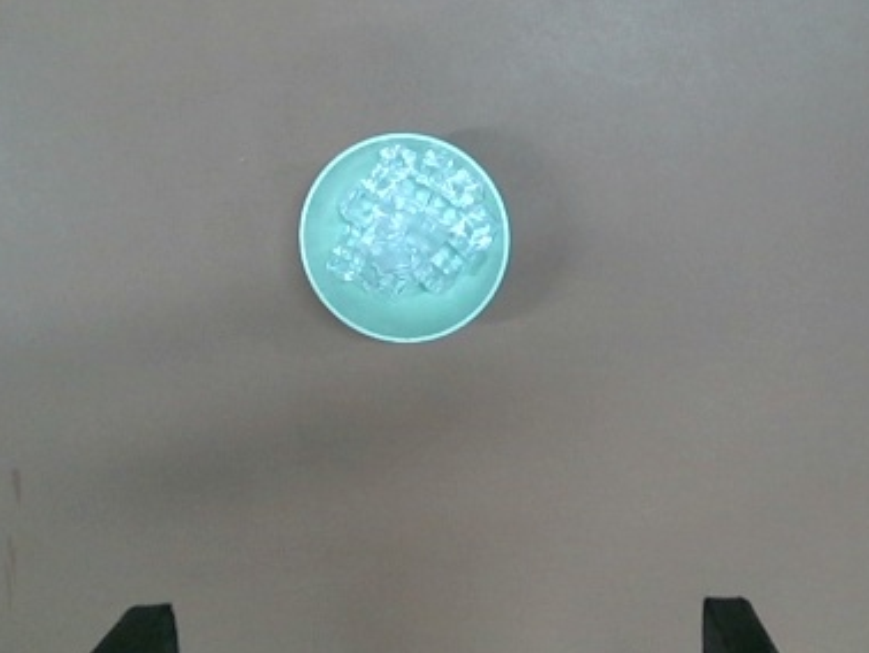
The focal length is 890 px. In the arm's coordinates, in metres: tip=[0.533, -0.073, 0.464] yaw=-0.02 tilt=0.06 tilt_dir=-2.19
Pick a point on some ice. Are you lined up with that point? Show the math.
Ice: pixel (408, 226)
Going straight down, the gripper lands at: (499, 279)
Offset right in the picture ≈ -0.061 m
Offset up in the picture ≈ 0.032 m
Picture right, in the arm's axes = (cos(yaw), sin(yaw)) = (cos(-0.02), sin(-0.02)) = (1.000, -0.020)
Picture up, in the arm's axes = (-sin(yaw), cos(yaw)) = (0.020, 1.000)
Move = offset right × picture right + offset up × picture up = -0.061 × (1.000, -0.020) + 0.032 × (0.020, 1.000) = (-0.060, 0.033) m
Target = tip + move = (0.533, -0.073) + (-0.060, 0.033) = (0.473, -0.040) m
Length of the move = √((-0.060)² + 0.033²) = 0.068 m
Lined up (within 0.02 m)? 0.068 ≥ 0.02, so no
